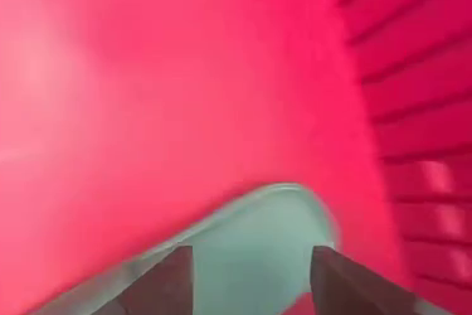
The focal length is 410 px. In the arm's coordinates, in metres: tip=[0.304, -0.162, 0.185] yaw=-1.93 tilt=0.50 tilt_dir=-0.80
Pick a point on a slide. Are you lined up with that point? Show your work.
Slide: pixel (241, 262)
Going straight down, the gripper lands at: (175, 237)
Error right in the picture ≈ 0.044 m
Error up in the picture ≈ -0.018 m
Picture right, in the arm's axes = (cos(yaw), sin(yaw)) = (cos(-1.93), sin(-1.93)) = (-0.352, -0.936)
Picture up, in the arm's axes = (-sin(yaw), cos(yaw)) = (0.936, -0.352)
Move = error right · picture right + error up · picture up = 0.044 · (-0.352, -0.936) + (-0.018) · (0.936, -0.352) = (-0.032, -0.035) m
Goal = tip + move = (0.304, -0.162) + (-0.032, -0.035) = (0.272, -0.197) m
Length of the move = √((-0.032)² + (-0.035)²) = 0.047 m
Lined up (within 0.02 m)? 0.047 ≥ 0.02, so no
